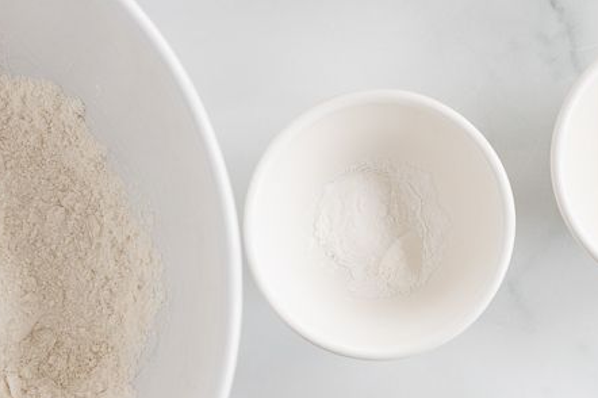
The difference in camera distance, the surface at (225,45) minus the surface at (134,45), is 7.6 cm.
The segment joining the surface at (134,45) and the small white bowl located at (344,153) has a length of 9.3 cm.
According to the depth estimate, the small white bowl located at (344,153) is 51.0 cm from the camera.
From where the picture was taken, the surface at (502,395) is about 52.5 cm away.
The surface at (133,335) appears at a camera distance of 46.6 cm.
